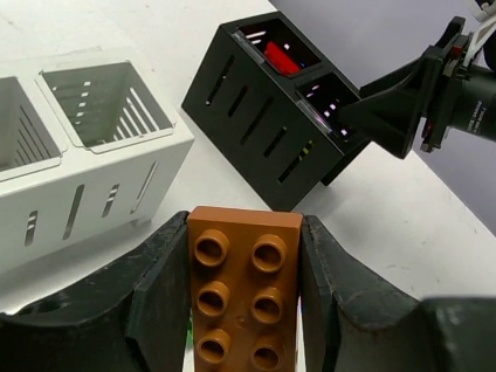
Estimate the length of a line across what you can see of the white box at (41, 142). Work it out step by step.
Physical size ≈ 14.8 cm
Edges: (33, 60), (52, 250)
Size in the image = sqrt((52 - 33)^2 + (250 - 60)^2) = 191 px
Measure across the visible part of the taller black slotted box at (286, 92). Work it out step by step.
Physical size ≈ 16.2 cm
Edges: (222, 152), (325, 57)
Size in the image = sqrt((325 - 222)^2 + (152 - 57)^2) = 140 px
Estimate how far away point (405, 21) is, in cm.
74.5
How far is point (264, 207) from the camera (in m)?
0.533
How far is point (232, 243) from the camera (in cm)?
13.0
